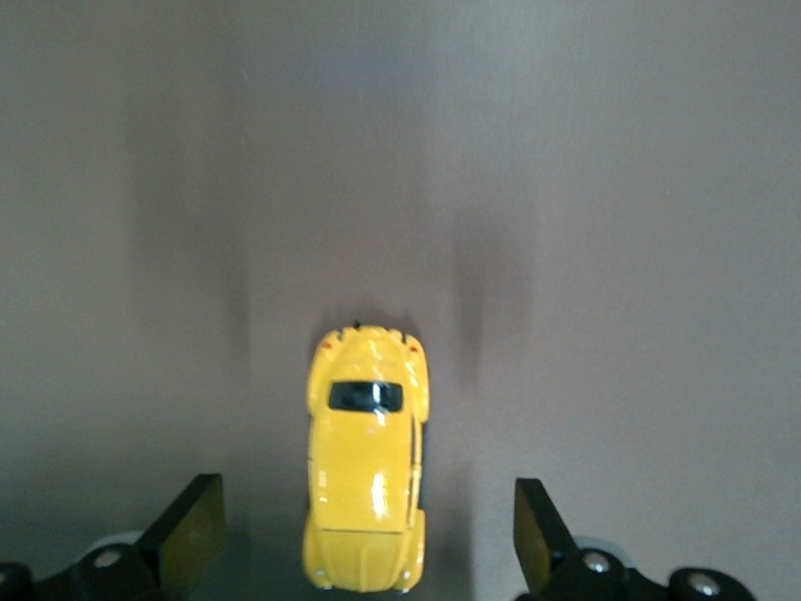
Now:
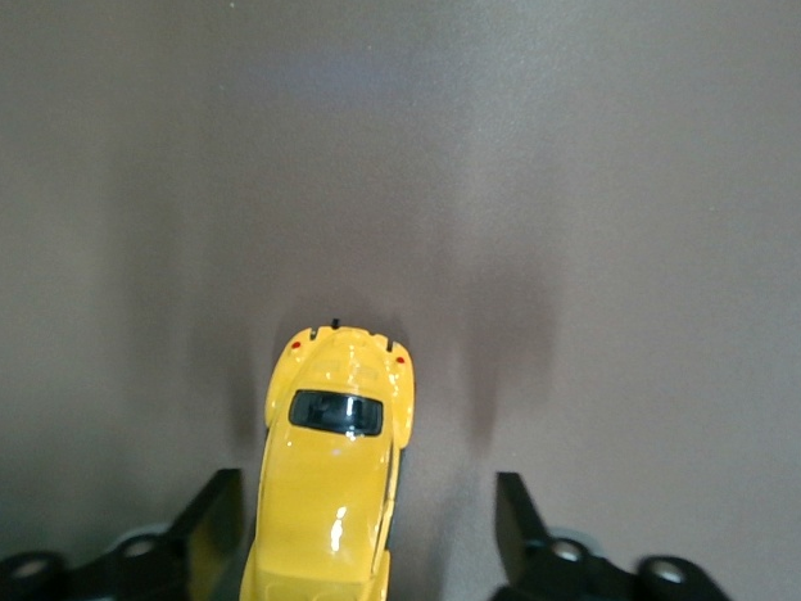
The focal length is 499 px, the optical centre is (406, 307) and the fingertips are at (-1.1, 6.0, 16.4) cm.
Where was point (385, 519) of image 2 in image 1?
[415, 480]
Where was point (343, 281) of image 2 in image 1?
[359, 286]
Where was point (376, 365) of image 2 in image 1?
[394, 355]
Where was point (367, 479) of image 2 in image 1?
[395, 449]
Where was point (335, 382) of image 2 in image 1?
[362, 372]
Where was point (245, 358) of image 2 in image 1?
[283, 360]
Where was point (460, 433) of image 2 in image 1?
[471, 406]
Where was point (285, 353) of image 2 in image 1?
[318, 353]
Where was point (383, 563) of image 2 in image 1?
[418, 519]
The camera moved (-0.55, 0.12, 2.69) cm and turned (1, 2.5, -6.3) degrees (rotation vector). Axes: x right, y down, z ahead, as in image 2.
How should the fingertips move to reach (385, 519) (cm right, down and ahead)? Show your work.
Match in image 1: (415, 480)
Lens distortion: small
Corrected for the turn = (415, 480) rotated by (-1, -2.5, 6.3) degrees = (374, 489)
Disparity in y = 489 - 519 = -30 px
Pixels from centre = 489 - 307 = 182 px
Depth = (focal length * move down - pixels from centre * move ahead) / disparity = (499 * 0.12 - 182 * 2.69) / (-30) = (59.88 - 489.58) / (-30) = -429.7 / (-30) = 14.3 cm
Right of the camera = (x - centre x) * depth / focal length = (385 - 406) * 14.3 / 499 = -0.6 cm
Down from the camera = (y - centre y) * depth / focal length = (519 - 307) * 14.3 / 499 = 6.1 cm
From the fingertips = (right, down, depth) - fingertips = (-0.6, 6.1, 14.3) - (-1.1, 6.0, 16.4) = (0.5, 0.1, -2.1) cm
Would the fingertips close on that exact spot? yes
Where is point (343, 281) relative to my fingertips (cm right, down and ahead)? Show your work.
Match in image 1: (359, 286)
Lens distortion: small
Corrected for the turn = (359, 286) rotated by (-1, -2.5, 6.3) degrees = (339, 288)
Disparity in y = 288 - 281 = 7 px, too small to triangulate
Estimated depth ~ 16.5 cm
Right of the camera = (x - centre x) * depth / focal length = (343 - 406) * 16.5 / 499 = -2.1 cm
Down from the camera = (y - centre y) * depth / focal length = (281 - 307) * 16.5 / 499 = -0.9 cm
From the fingertips = (right, down, depth) - fingertips = (-2.1, -0.9, 16.5) - (-1.1, 6.0, 16.4) = (-1.0, -6.9, 0.1) cm
Would the fingertips close on that exact spot? no
